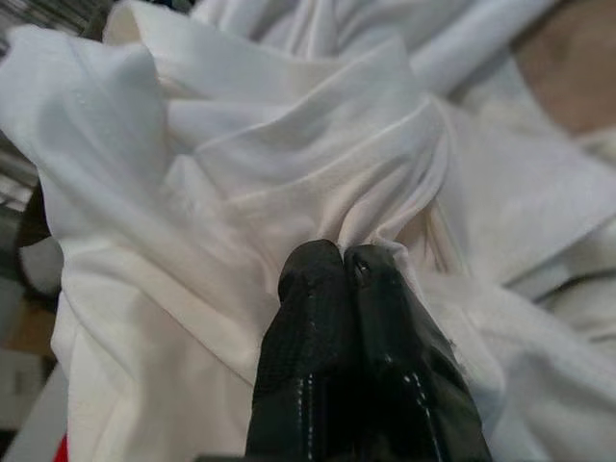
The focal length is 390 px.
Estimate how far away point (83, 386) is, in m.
0.09
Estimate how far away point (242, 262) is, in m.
0.10
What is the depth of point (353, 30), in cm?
13.1
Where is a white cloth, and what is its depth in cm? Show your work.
Location: (199, 151)
Edge pixels: (52, 231), (591, 229)
Span in pixels = √((591 − 52)² + (231 − 229)²) = 539 px
True span ≈ 14.2 cm
Distance from the camera = focal length × true span ÷ span in pixels = 390 × 14.2 ÷ 539 = 10.3 cm
